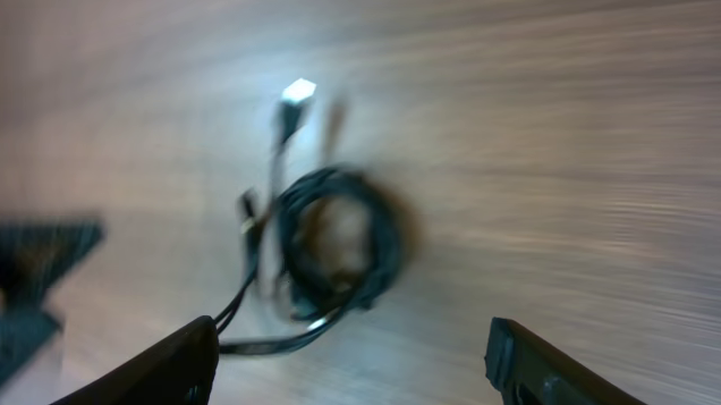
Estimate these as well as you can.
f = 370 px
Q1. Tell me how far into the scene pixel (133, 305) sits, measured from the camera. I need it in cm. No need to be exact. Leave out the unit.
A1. 46

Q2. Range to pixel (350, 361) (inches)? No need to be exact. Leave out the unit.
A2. 13

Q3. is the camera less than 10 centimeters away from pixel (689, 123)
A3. No

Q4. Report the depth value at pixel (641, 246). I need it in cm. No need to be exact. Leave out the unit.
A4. 22

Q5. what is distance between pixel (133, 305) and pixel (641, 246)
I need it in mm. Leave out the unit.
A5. 521

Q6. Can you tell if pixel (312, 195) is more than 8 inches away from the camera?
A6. Yes

